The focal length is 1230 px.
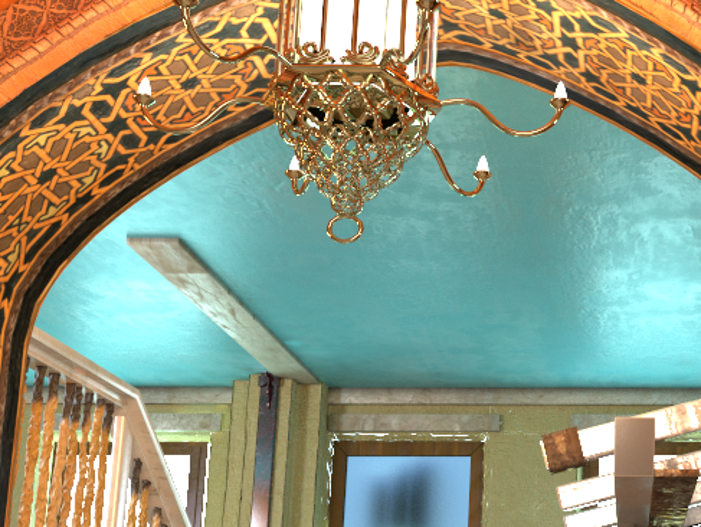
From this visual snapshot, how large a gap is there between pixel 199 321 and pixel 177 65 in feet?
17.6

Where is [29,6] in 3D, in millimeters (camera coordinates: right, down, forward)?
(-1163, -922, 5268)

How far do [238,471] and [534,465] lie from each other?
284cm

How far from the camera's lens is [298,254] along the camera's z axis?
356 inches

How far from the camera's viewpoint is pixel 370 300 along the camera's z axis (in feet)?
32.5

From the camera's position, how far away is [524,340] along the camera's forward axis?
1067cm

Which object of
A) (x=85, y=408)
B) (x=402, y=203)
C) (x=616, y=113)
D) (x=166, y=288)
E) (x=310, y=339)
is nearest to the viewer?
(x=616, y=113)

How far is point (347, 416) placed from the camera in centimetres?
1255

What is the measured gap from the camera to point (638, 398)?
39.2ft

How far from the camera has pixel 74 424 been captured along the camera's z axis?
267 inches

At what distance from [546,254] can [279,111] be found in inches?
196

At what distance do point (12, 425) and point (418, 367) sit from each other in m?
6.19

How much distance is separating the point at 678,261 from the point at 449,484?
4.59 metres

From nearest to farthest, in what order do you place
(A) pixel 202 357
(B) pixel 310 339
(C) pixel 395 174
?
(C) pixel 395 174 → (B) pixel 310 339 → (A) pixel 202 357

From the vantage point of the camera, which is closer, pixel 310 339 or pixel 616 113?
pixel 616 113

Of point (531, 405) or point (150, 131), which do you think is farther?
point (531, 405)

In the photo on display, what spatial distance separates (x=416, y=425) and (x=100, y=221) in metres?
6.67

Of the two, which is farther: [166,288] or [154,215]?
[166,288]

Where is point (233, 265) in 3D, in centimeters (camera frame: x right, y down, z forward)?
(-81, 4, 937)

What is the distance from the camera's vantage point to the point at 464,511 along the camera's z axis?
480 inches

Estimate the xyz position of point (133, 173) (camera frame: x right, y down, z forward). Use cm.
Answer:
(-94, -37, 606)

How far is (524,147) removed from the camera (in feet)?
23.2

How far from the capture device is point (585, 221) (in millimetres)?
8002
